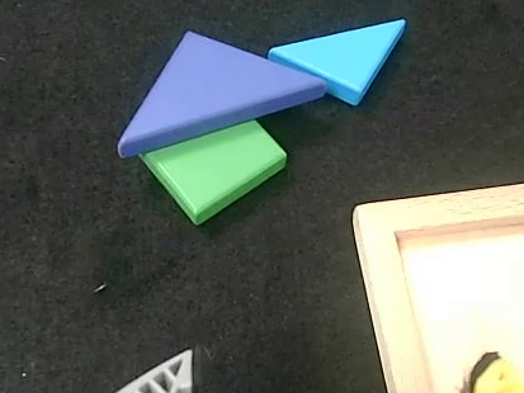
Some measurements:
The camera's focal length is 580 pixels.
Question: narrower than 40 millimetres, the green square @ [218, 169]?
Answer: Yes

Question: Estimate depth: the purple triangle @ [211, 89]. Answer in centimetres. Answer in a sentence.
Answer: Seen from the camera, the purple triangle @ [211, 89] lies at a depth of 17.3 centimetres.

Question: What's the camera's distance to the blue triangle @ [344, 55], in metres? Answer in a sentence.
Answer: From the lens, the blue triangle @ [344, 55] is about 0.185 metres away.

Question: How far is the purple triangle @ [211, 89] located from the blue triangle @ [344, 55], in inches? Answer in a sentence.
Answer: The vector from the purple triangle @ [211, 89] to the blue triangle @ [344, 55] has a length of 1.8 inches.

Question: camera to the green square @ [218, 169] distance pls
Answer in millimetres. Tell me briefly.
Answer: The green square @ [218, 169] is at a depth of 173 millimetres.

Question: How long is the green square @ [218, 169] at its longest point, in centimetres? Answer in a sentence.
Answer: The actual length of the green square @ [218, 169] is close to 3.5 centimetres.

